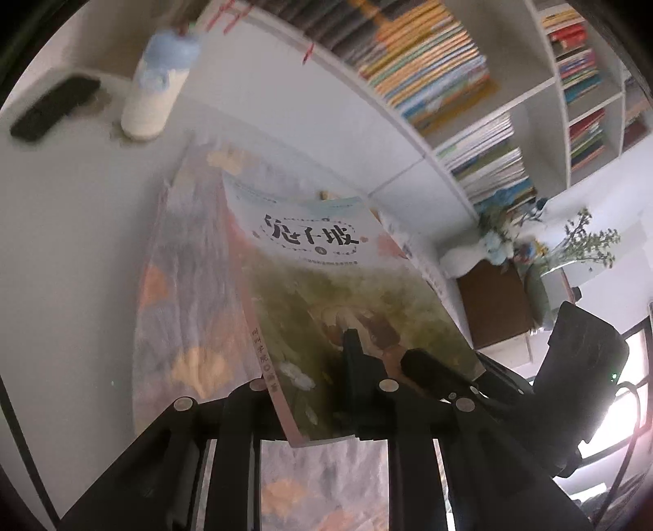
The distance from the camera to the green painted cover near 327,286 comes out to 14 centimetres.
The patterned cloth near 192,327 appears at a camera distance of 18 centimetres.
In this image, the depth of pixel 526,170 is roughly 53 centimetres.
